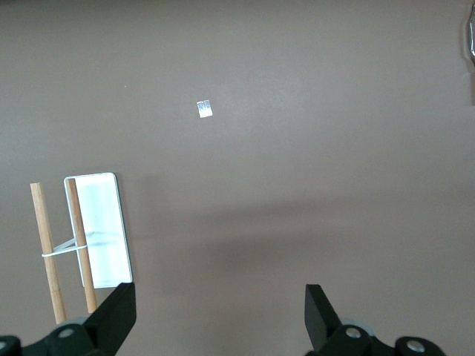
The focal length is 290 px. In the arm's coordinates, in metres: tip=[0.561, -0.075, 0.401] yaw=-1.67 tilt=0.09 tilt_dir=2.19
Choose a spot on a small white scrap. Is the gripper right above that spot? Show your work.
Small white scrap: at (205, 110)
Where the gripper would land: (248, 182)
Offset right in the image: about -0.082 m
Offset up in the image: about 0.141 m
Image right, in the arm's axes = (cos(yaw), sin(yaw)) = (cos(-1.67), sin(-1.67)) = (-0.099, -0.995)
Image up, in the arm's axes = (-sin(yaw), cos(yaw)) = (0.995, -0.099)
Move = offset right * image right + offset up * image up = -0.082 * (-0.099, -0.995) + 0.141 * (0.995, -0.099) = (0.148, 0.068) m
Goal = tip + move = (0.561, -0.075) + (0.148, 0.068) = (0.709, -0.007) m
Distance to move = sqrt(0.148^2 + 0.068^2) = 0.163 m
Lined up (within 0.02 m)? 0.163 >= 0.02, so no
